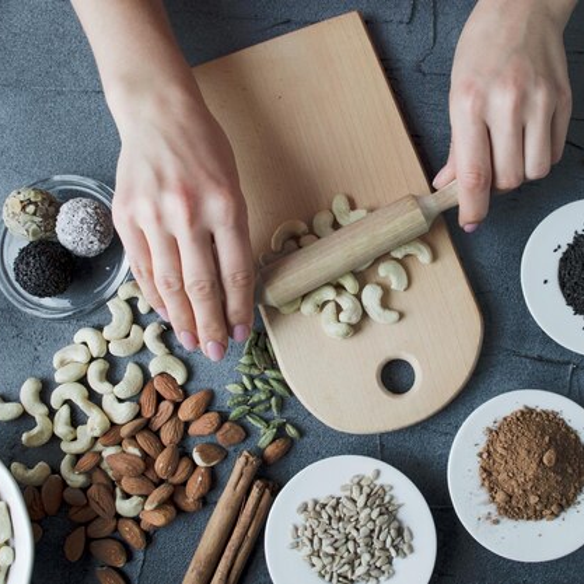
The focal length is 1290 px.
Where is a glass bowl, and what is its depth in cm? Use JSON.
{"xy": [87, 269], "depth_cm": 85.8}
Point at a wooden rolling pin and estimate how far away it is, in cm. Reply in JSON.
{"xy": [353, 245], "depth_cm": 79.8}
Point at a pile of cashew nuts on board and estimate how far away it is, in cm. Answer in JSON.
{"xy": [346, 287], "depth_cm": 81.9}
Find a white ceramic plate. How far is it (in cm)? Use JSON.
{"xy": [530, 531], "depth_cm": 82.1}
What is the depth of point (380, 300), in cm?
82.2
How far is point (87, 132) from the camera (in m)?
0.87
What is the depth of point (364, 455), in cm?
83.7
